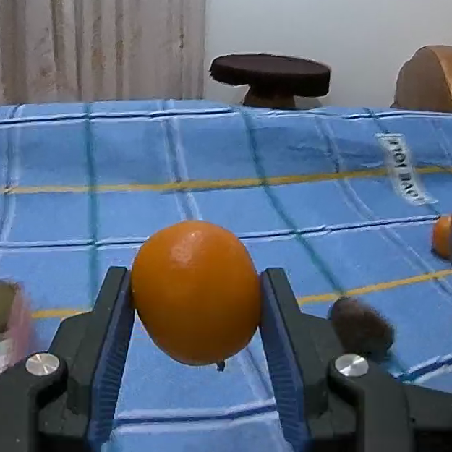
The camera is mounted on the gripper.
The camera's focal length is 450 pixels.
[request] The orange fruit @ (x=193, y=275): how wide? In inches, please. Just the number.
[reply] 1.3
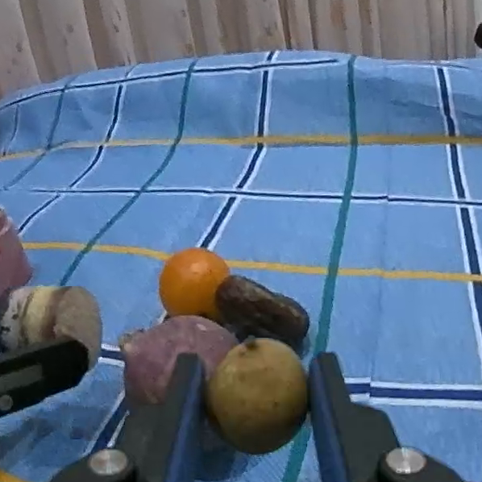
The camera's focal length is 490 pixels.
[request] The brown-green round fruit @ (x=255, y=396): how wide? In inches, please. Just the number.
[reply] 0.9
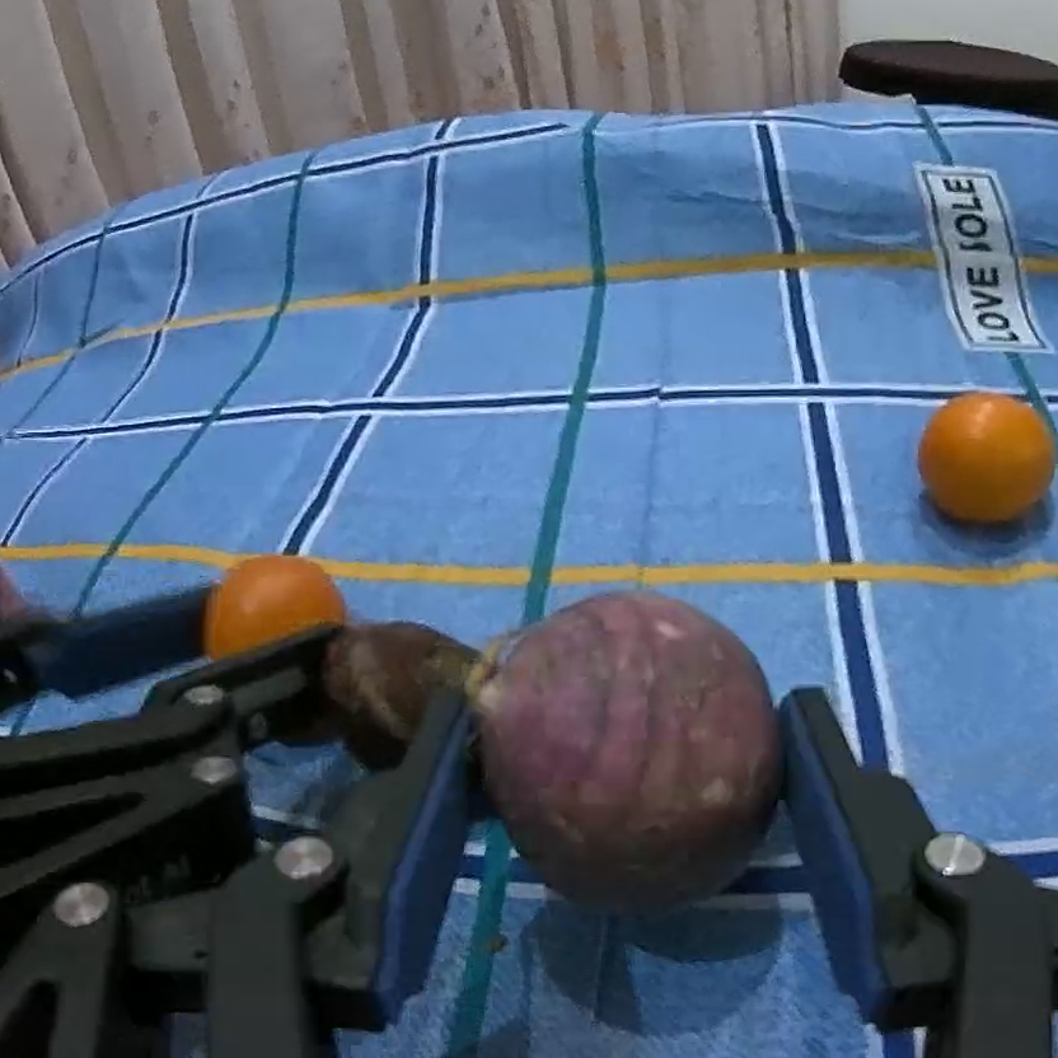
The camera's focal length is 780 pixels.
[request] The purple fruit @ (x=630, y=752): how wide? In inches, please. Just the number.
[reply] 1.6
